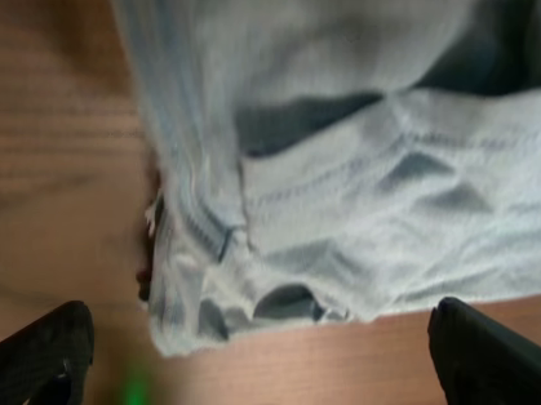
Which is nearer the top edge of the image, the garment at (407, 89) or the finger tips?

the garment at (407, 89)

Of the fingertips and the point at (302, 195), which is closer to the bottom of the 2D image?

the fingertips

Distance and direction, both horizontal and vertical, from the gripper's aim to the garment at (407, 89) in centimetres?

5.2 cm right, then 3.4 cm up

